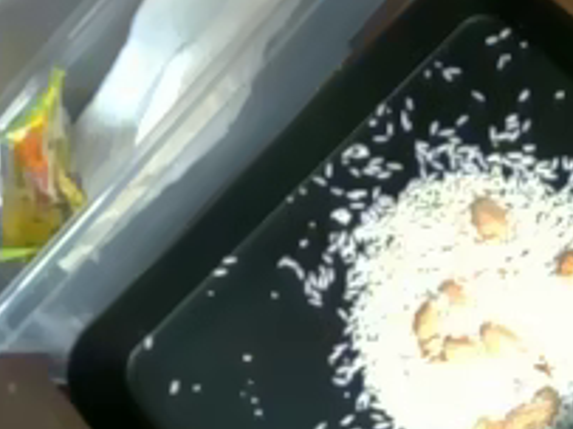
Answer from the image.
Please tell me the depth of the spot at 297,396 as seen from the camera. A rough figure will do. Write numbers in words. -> forty-two centimetres
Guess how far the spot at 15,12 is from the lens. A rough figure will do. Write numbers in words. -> forty-three centimetres
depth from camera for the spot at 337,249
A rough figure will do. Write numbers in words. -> forty-three centimetres
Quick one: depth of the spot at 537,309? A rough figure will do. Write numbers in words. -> thirty-nine centimetres
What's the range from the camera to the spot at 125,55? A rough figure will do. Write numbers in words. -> forty-five centimetres
